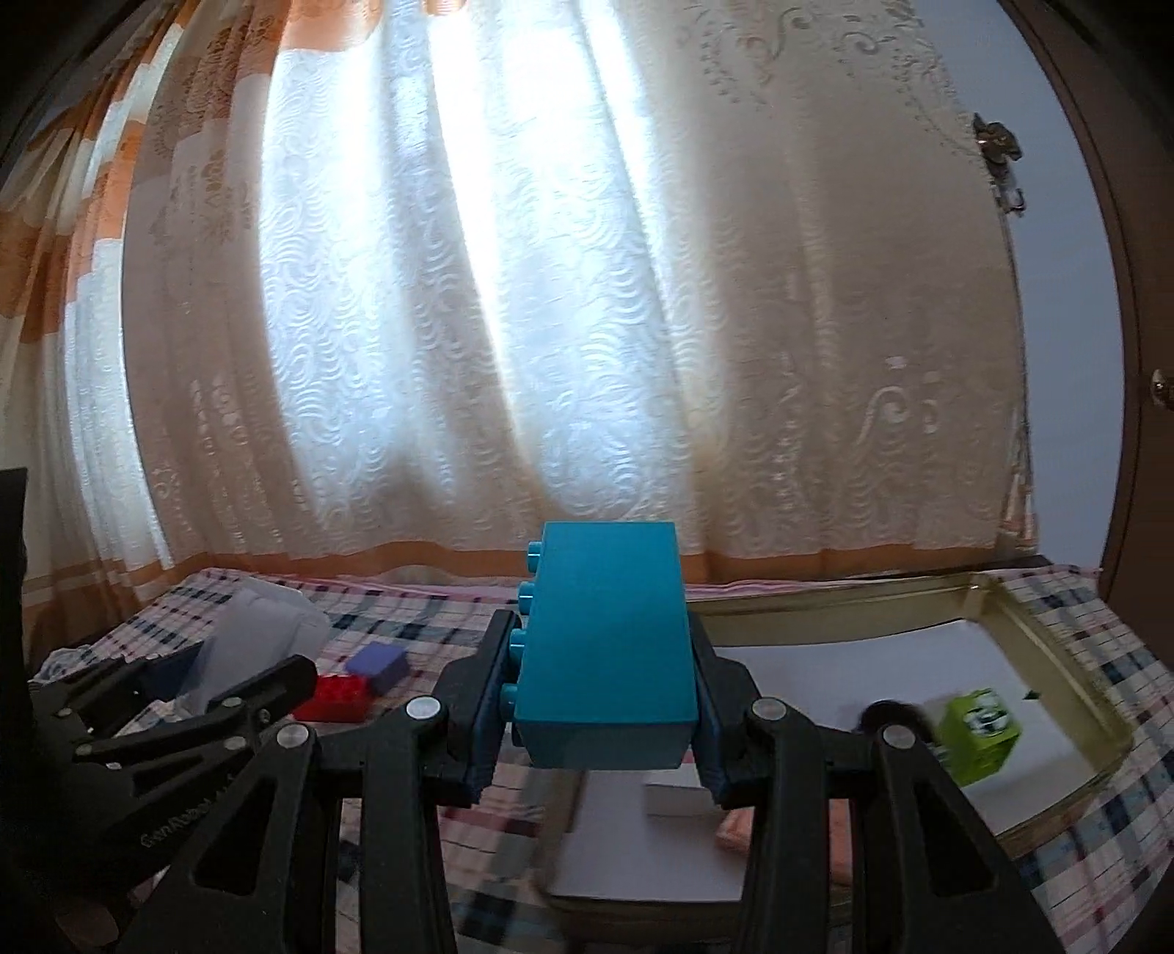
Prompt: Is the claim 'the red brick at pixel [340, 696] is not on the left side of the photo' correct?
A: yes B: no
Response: B

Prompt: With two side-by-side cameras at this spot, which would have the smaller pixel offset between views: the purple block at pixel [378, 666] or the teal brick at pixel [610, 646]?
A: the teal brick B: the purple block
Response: B

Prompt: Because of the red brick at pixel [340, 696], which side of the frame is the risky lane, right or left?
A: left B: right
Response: A

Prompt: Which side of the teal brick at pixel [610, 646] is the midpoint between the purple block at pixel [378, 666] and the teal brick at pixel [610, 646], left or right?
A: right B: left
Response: B

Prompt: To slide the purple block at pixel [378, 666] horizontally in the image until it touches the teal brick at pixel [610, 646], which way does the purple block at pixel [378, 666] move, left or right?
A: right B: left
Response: A

